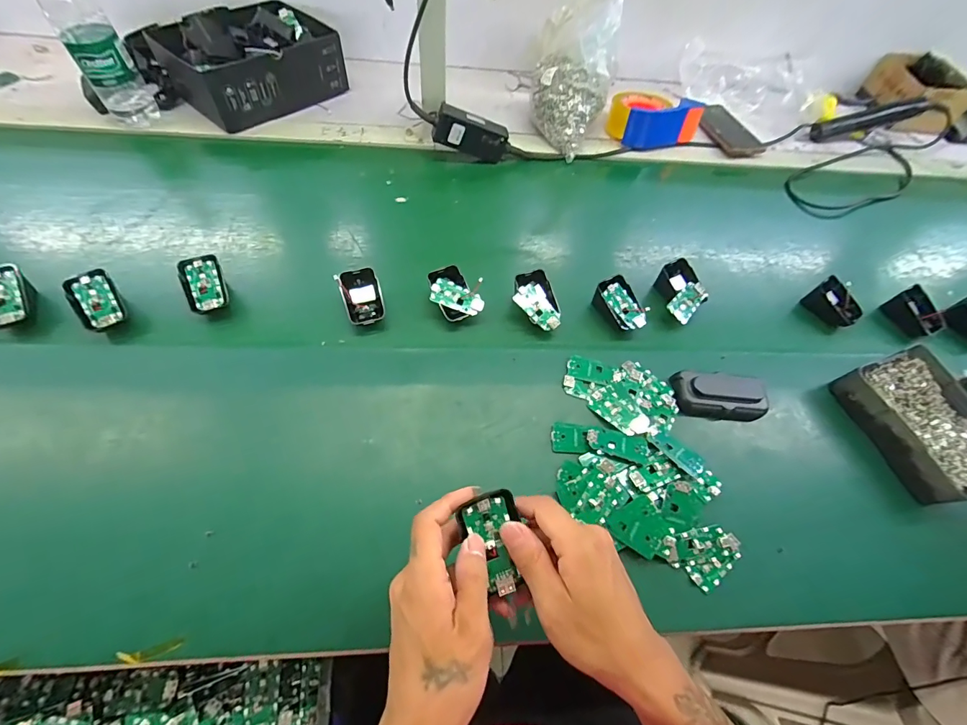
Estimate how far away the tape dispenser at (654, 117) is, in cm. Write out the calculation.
Opposite edges: (608, 115), (697, 130)
True span ~ 16.4 cm
Span in the image = sqrt((697 - 608)**2 + (130 - 115)**2) = 90 px
Focal length ~ 420 px
Depth = focal length * true span / span in the image = 420 * 16.4 / 90 = 76.5 cm
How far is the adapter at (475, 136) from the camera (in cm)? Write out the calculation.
Opposite edges: (436, 120), (507, 149)
True span ~ 12.3 cm
Span in the image = sqrt((507 - 436)**2 + (149 - 120)**2) = 77 px
Depth = focal length * true span / span in the image = 420 * 12.3 / 77 = 67.1 cm
